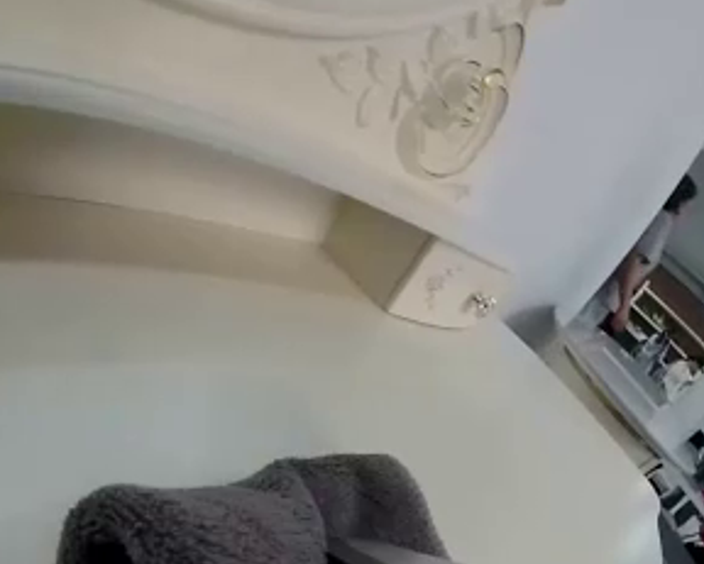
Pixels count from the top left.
By my estimate, pixel 262,328 is 20.2 cm from the camera.
The distance between the lens and pixel 492,189 is 47.9 cm.
Measured in 3D, the distance from pixel 375,125 to pixel 103,355 is 28.6 cm.
By my estimate, pixel 350,108 is 30.5 cm from the camera.
Pixel 331,240 sits 35.8 cm from the camera.
The depth of pixel 627,472 is 34.2 cm.
Between pixel 375,125 and pixel 103,355, the greater distance from the camera belongs to pixel 375,125.
